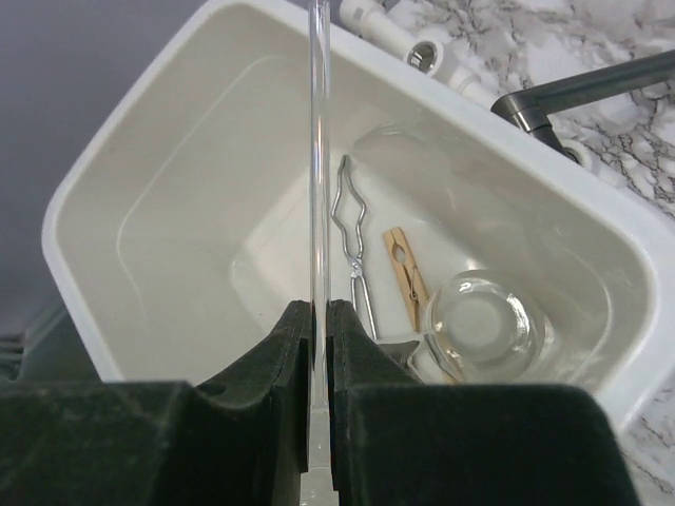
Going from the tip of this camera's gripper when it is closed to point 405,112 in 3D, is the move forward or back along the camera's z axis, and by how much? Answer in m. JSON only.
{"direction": "forward", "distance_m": 0.071}

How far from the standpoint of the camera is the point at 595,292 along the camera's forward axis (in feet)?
0.652

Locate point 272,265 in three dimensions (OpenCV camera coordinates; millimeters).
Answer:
(-68, 10, 416)

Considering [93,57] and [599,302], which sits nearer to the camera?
[599,302]

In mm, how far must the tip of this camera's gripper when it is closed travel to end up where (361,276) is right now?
223

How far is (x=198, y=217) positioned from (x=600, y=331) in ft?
1.044

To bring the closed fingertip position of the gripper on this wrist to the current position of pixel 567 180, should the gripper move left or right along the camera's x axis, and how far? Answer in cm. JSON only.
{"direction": "right", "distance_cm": 9.4}

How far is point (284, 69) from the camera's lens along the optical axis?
1.026 ft

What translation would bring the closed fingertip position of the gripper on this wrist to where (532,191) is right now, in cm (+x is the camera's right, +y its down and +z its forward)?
(9.0, -4.8, 3.1)

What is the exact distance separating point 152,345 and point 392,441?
27.8cm

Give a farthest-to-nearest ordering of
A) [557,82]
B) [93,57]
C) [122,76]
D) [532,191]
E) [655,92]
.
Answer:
[122,76]
[93,57]
[655,92]
[557,82]
[532,191]

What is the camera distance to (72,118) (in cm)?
39.7

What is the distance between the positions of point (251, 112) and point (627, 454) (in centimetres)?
37.0

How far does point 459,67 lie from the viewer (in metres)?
0.346

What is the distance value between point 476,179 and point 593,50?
219 millimetres

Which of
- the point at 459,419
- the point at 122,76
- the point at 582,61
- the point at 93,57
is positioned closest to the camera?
the point at 459,419

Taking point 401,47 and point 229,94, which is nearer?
point 229,94

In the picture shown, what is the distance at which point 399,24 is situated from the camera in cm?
43.0

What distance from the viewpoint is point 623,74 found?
0.270 metres

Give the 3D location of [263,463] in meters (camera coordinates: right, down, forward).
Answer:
(-0.010, 0.028, 0.055)

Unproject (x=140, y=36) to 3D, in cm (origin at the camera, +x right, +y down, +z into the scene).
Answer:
(-18.5, -20.3, 37.9)

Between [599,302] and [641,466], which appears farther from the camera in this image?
[641,466]

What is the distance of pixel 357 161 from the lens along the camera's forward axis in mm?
405

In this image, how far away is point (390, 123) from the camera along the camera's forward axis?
10.19 inches

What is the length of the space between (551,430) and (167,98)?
0.323m

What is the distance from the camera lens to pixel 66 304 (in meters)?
0.258

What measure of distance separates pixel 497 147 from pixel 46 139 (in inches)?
16.58
